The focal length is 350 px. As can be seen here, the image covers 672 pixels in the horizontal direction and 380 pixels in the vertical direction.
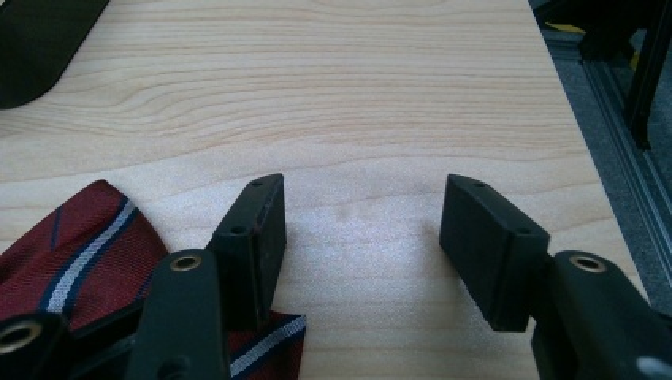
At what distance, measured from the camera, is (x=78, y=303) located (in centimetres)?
8.9

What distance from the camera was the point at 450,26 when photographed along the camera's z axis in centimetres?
16.3

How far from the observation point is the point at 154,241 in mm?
104

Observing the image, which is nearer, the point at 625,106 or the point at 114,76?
the point at 114,76

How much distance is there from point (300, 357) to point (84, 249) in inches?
2.68

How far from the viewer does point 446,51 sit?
0.507 feet

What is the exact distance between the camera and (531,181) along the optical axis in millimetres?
122

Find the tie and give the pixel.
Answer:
(76, 257)

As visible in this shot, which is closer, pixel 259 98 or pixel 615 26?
pixel 259 98

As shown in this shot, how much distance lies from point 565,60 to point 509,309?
148.4cm

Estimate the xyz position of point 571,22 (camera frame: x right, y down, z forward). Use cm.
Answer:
(87.1, -61.6, 126.1)

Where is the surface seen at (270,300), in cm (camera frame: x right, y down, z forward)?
(-1.5, 2.5, 7.8)

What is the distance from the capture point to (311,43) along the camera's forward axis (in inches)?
6.14

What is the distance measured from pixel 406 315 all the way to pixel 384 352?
0.01 meters

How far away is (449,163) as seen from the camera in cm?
12.5

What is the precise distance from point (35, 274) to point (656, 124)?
148.7cm

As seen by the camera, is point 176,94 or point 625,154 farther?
point 625,154

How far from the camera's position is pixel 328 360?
93 millimetres
